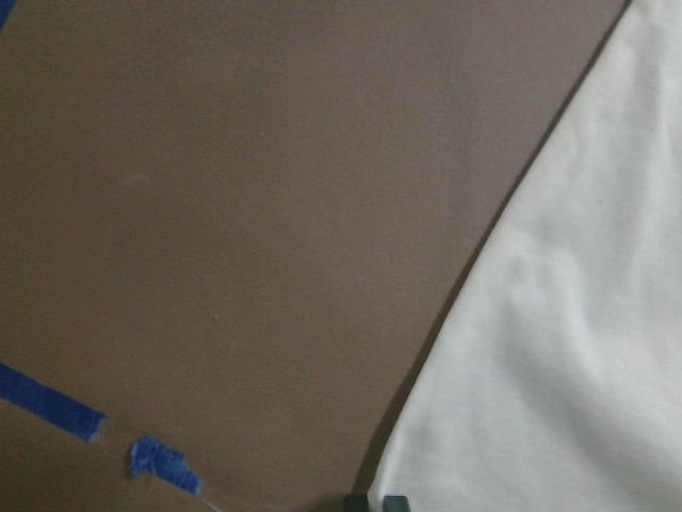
[INFO] point x=512, y=67 depth (from camera): 16.0 centimetres
[INFO] distance from camera to point x=261, y=109: 16.1 centimetres
[INFO] depth reading for point x=266, y=360: 15.9 centimetres
[INFO] depth to point x=538, y=165: 15.9 centimetres
[INFO] point x=512, y=67 ↔ point x=266, y=360 distance: 12.3 centimetres
[INFO] point x=198, y=467 distance from viewpoint: 15.8 centimetres
[INFO] Euclidean distance point x=556, y=363 to point x=538, y=165: 6.3 centimetres
[INFO] depth at point x=556, y=363: 15.6 centimetres
